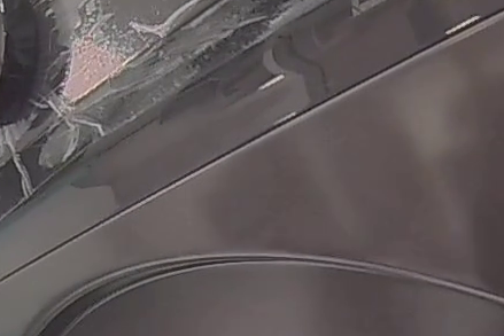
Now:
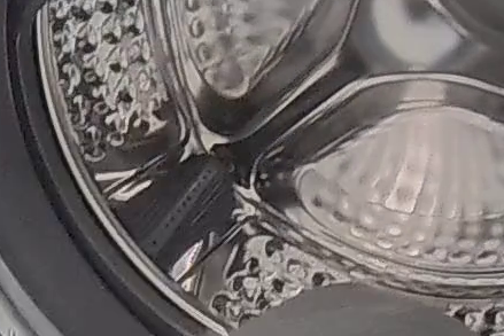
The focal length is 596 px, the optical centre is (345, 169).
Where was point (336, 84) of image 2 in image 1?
out of view
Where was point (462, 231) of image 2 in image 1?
out of view
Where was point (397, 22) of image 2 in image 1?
out of view
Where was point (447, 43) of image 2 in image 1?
out of view
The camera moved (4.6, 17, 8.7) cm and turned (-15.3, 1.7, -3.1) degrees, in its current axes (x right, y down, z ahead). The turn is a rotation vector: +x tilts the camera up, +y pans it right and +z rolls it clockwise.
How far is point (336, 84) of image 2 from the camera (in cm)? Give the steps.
Match in image 1: out of view, so can't triangulate
Depth by eye ≈ 48.9 cm
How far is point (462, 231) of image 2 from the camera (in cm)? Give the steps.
Match in image 1: out of view, so can't triangulate
Depth by eye ≈ 49.8 cm
